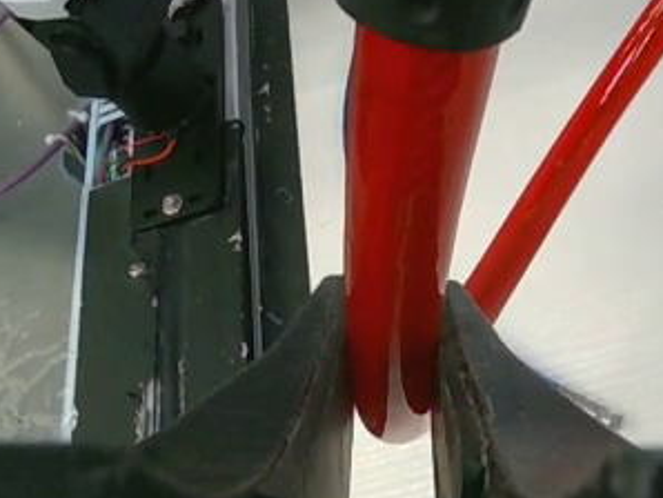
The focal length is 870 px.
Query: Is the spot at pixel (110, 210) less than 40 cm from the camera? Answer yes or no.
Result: No
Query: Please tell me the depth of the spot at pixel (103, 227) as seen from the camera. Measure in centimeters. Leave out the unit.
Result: 62.1
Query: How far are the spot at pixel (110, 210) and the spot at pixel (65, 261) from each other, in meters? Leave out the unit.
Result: 0.046
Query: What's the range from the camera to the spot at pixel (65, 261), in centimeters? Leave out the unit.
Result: 62.1
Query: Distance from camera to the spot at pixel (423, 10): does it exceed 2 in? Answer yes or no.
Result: Yes
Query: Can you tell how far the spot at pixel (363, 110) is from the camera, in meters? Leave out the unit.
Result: 0.083
